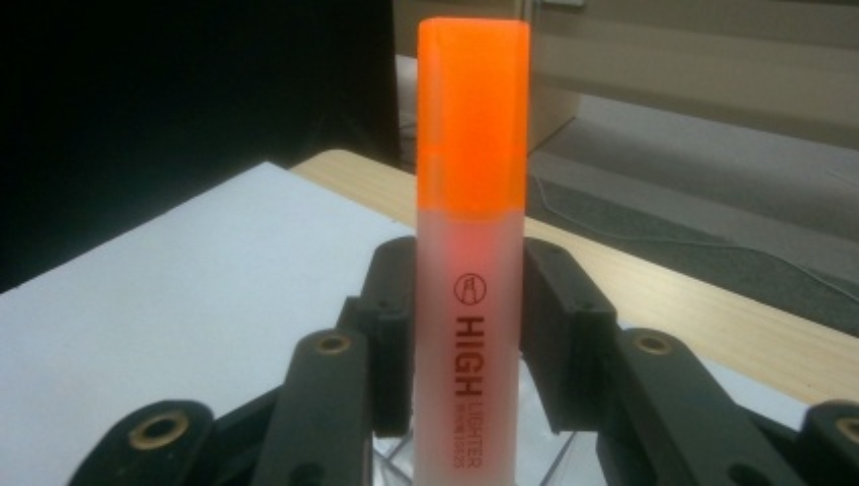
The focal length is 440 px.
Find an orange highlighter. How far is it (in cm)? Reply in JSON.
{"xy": [473, 49], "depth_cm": 7.2}
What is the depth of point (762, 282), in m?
1.281
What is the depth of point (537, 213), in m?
1.569
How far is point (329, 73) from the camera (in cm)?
108.6
